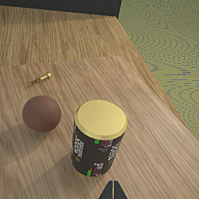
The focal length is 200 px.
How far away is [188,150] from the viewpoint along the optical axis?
38.8cm

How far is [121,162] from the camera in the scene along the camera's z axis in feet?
1.134

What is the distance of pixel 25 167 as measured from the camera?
31.2 cm

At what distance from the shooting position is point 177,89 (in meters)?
1.854

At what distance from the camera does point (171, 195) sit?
0.310m

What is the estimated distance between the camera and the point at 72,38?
0.668 meters

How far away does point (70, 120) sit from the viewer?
401 mm

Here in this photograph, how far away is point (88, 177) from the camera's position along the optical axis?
31.4cm

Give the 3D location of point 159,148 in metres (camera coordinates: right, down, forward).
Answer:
(0.121, 0.099, 0.381)

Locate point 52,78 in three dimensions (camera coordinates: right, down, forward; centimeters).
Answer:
(-11.2, -4.8, 49.3)

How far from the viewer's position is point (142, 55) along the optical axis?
2.230 meters

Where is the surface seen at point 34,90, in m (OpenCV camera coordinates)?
(-0.144, -0.018, 0.451)
